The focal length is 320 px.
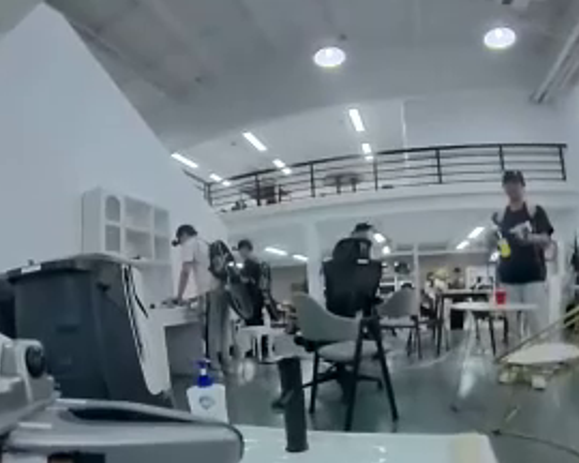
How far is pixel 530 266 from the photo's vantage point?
1897mm

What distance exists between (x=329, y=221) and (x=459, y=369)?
4274mm

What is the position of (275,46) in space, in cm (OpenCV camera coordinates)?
(-32.4, -363.2, 636.7)

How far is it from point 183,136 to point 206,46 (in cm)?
231.0

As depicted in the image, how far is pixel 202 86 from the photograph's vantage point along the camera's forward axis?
23.965 ft

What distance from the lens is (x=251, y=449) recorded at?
50.7 centimetres

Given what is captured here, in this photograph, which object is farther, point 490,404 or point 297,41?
point 297,41

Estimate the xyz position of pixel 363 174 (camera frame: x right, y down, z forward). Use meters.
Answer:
(1.513, -1.221, 6.857)

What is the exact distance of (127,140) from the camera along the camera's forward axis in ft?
11.775

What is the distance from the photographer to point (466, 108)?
6.193m

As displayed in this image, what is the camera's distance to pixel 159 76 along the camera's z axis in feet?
23.045

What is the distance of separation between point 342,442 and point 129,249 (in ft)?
10.199

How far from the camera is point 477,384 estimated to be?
1.996 metres

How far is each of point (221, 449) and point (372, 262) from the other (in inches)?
83.69

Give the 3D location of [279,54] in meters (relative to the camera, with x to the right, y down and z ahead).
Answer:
(-0.243, -3.537, 6.531)

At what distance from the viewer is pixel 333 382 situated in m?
2.374

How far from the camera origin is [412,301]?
9.754ft

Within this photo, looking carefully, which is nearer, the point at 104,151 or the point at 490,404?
the point at 490,404

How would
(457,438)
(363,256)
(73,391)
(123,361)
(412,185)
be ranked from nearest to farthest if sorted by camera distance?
(457,438)
(73,391)
(123,361)
(363,256)
(412,185)

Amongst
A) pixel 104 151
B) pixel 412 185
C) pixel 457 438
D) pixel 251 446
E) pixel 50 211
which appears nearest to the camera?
pixel 457 438

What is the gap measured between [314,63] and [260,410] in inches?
256.99

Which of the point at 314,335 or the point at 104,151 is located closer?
the point at 314,335

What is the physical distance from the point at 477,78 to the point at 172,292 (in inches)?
260.30
